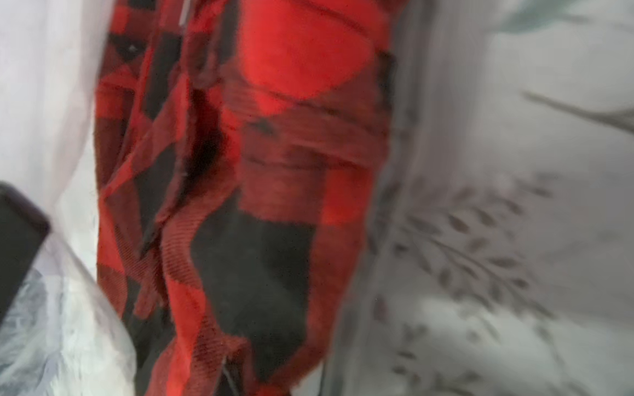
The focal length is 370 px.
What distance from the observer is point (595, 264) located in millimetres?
82

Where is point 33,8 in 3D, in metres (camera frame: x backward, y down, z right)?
(-0.537, -0.304, -0.487)

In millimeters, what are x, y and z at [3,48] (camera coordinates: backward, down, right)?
(-512, -230, -518)

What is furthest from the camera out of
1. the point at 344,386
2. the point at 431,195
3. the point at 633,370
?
the point at 344,386

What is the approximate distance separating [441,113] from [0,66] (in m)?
0.71

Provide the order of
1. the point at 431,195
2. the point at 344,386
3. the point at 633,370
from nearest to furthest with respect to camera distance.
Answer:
1. the point at 633,370
2. the point at 431,195
3. the point at 344,386

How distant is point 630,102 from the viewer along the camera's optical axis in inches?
3.05

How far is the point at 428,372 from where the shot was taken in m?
0.10

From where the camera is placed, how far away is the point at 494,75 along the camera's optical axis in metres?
0.09

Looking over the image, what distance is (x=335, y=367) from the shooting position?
0.13m

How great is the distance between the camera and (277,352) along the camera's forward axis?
3.28 inches

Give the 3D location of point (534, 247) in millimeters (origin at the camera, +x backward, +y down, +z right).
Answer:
(-88, 9, 45)

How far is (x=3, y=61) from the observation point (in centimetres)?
51.2

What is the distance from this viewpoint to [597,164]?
0.08 meters

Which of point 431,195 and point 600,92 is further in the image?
point 431,195

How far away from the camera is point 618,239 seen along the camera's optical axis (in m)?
0.08

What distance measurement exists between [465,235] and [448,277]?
0.036ft

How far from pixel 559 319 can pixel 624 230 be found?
2.0cm

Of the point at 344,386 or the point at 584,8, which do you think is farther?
the point at 344,386
